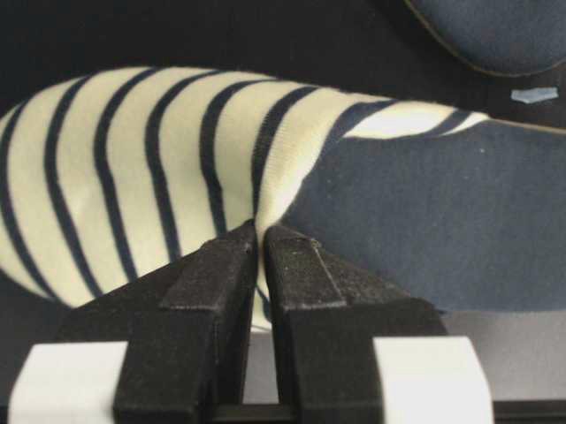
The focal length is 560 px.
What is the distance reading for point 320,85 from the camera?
23.3 centimetres

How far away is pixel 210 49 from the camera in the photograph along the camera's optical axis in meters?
0.233

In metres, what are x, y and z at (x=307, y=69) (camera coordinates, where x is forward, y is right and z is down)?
(0.232, 0.014, -0.057)

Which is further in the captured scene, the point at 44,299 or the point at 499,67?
the point at 44,299

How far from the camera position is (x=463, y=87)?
229 millimetres

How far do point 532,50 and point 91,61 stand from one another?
176 millimetres

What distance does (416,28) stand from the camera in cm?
22.6

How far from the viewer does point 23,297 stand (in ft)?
0.858

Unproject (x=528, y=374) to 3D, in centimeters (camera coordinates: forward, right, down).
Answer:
(25.5, 11.6, 7.5)

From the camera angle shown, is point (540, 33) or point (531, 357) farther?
point (531, 357)

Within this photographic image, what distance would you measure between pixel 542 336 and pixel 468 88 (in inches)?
4.54

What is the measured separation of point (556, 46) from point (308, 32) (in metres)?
0.095

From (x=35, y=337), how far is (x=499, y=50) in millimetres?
238

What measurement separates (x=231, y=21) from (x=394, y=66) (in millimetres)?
69

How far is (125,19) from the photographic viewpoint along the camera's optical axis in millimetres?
232

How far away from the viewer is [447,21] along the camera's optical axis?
212 mm

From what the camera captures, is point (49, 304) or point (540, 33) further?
point (49, 304)

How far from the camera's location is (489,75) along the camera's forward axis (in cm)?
22.8

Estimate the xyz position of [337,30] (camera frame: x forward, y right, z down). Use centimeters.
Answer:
(22.8, 2.6, -7.2)

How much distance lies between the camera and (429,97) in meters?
0.232

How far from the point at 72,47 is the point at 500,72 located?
6.88 inches
